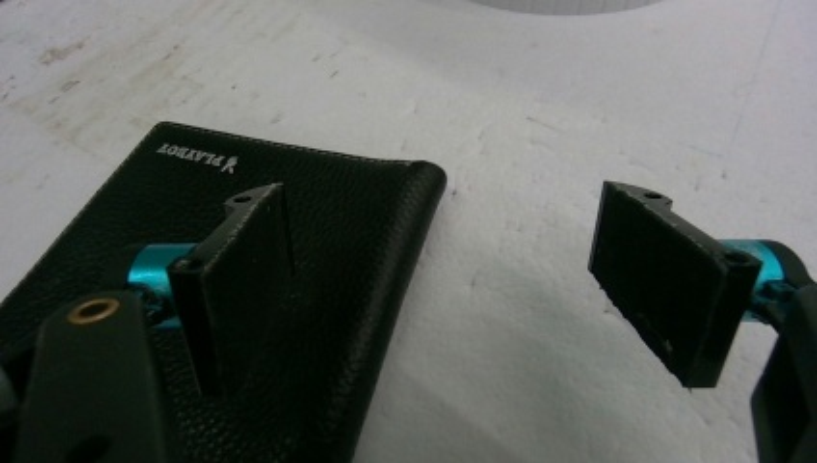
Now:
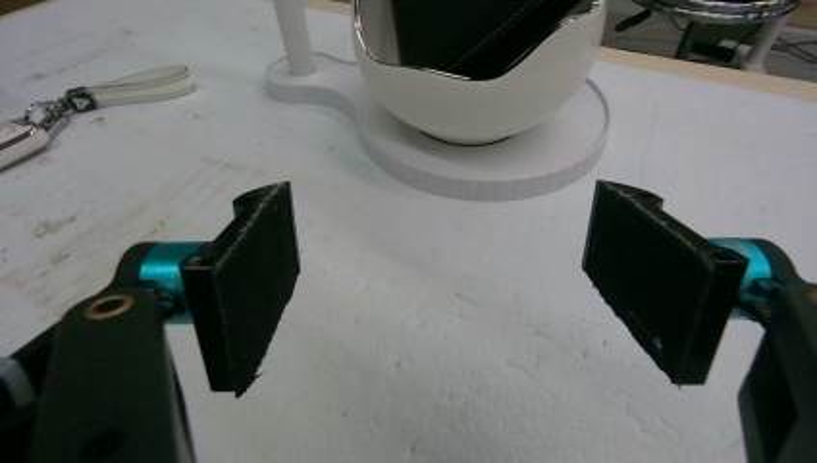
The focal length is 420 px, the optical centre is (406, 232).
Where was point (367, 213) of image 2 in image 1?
[415, 31]
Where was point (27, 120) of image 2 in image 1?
out of view
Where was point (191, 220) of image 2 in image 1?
[209, 44]
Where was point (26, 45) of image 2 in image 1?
out of view
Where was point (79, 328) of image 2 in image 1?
on the gripper
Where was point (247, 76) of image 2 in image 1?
out of view
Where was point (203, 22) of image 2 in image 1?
out of view
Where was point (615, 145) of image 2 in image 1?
out of view
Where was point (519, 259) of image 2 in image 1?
[610, 79]
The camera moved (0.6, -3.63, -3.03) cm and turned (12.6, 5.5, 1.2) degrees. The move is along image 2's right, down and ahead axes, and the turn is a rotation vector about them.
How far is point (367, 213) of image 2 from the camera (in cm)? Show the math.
In image 1: (415, 31)
Lens distortion: small
With the camera's turn undone = (415, 31) rotated by (-12.6, -5.5, -1.2) degrees = (372, 135)
Shift in y = 135 - 213 = -78 px
Pixels from centre = 135 - 232 = -97 px
Depth = (focal length * move down - pixels from centre * move ahead) / shift = (420 * (-3.63) - (-97) * (-3.03)) / (-78) = (-1524.6 - 293.91) / (-78) = -1818.51 / (-78) = 23.3 cm
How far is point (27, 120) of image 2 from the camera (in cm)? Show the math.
In image 1: out of view, so can't triangulate
Depth: about 28.2 cm
